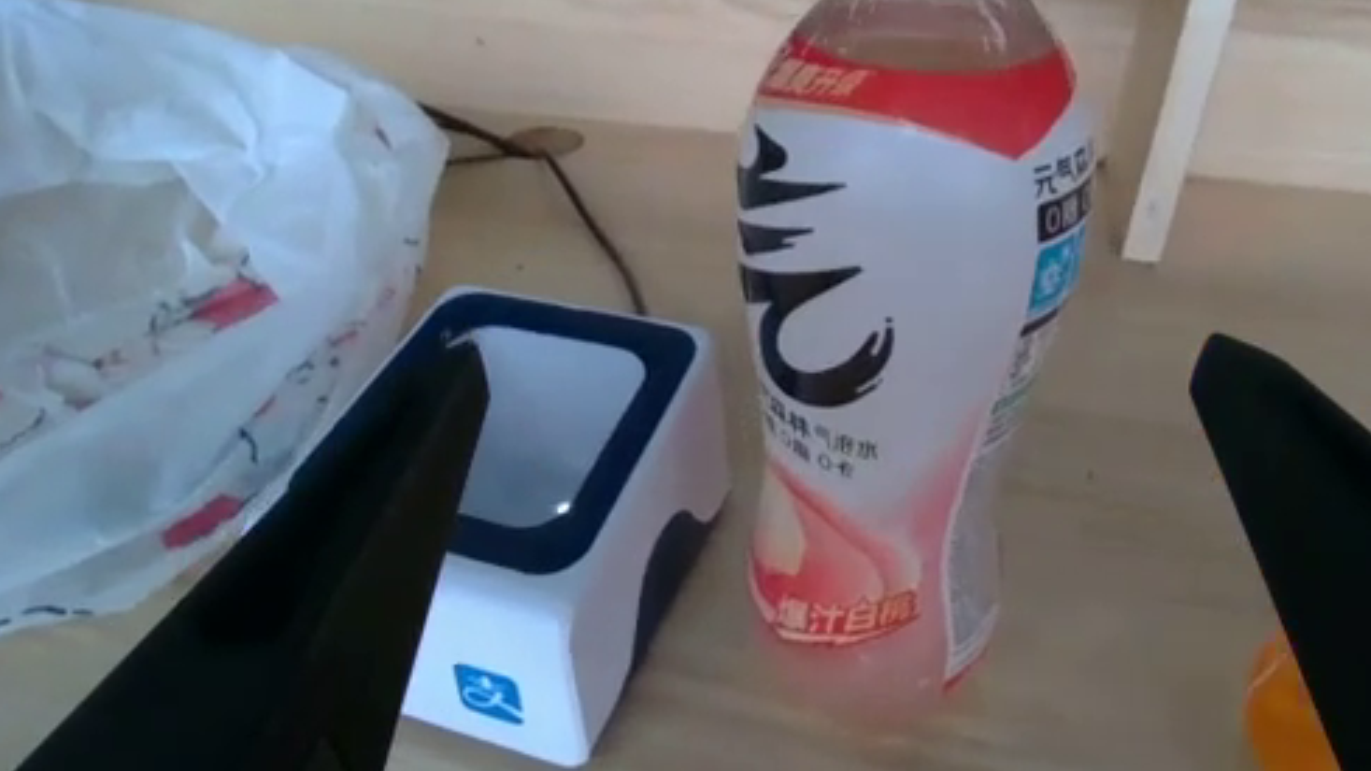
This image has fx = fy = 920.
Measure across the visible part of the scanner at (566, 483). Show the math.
True span ≈ 13.3 cm
Opposite edges: (562, 766), (569, 307)
Span in the image = sqrt((569 - 562)^2 + (766 - 307)^2) = 459 px
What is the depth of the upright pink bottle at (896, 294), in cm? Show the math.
True span ≈ 6.0 cm
Opposite edges: (744, 294), (1072, 294)
Span in the image = 1072 - 744 = 328 px
Depth = focal length * true span / span in the image = 920 * 6.0 / 328 = 16.8 cm
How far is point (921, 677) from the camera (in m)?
0.23
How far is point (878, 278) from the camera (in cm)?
15.2
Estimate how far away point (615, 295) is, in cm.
42.8
